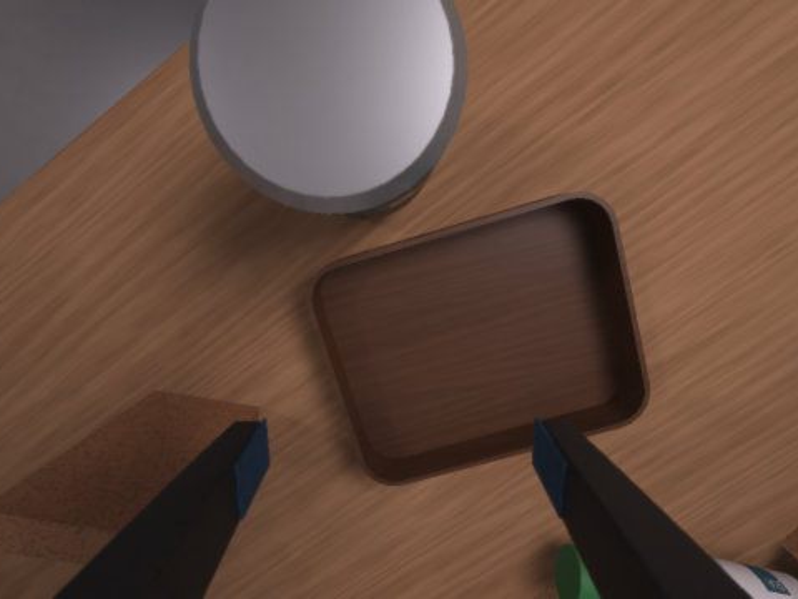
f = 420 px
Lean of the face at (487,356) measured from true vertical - 90°
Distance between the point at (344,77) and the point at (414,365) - 16.4 cm
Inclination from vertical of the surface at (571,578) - 0°
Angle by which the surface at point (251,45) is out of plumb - 90°
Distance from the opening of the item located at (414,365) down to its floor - 2.2 cm
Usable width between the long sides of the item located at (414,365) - 11.6 cm
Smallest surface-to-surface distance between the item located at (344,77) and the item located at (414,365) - 1.4 cm
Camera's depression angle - 80°
